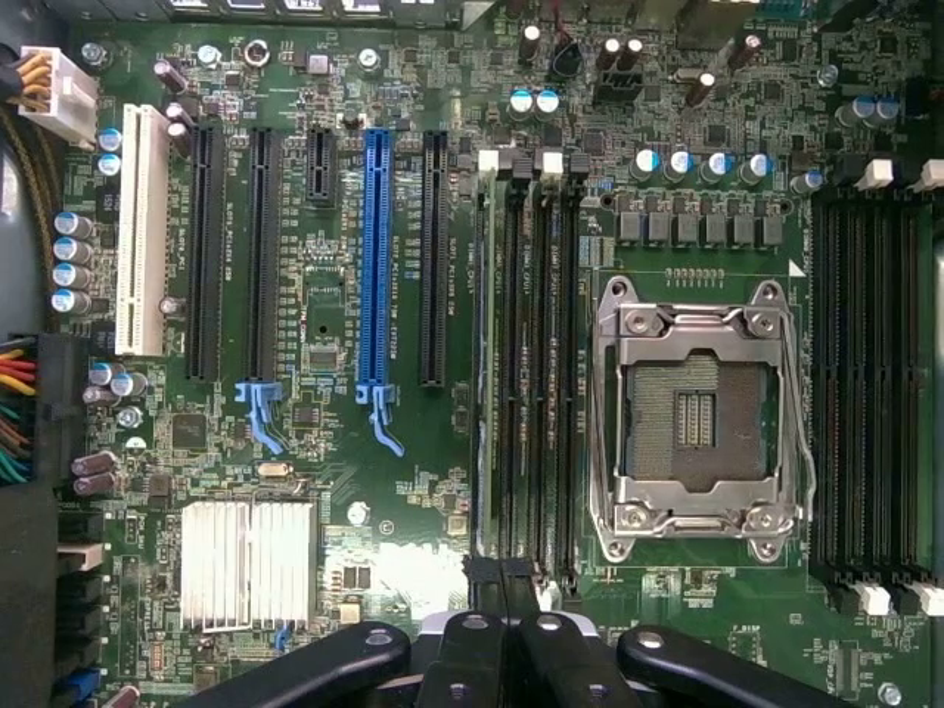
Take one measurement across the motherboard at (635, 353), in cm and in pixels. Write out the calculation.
True size ≈ 30.9 cm
Opposite edges: (92, 353), (931, 353)
Size in the image = 931 - 92 = 839 px
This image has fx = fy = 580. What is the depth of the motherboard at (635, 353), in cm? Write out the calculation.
Depth = focal length × true size / size in the image = 580 × 30.9 / 839 = 21.4 cm
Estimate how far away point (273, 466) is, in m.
0.210
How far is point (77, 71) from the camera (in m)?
0.200
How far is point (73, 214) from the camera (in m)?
0.202
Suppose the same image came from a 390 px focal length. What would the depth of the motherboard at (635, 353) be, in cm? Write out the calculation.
Depth = focal length × true size / size in the image = 390 × 30.9 / 839 = 14.4 cm
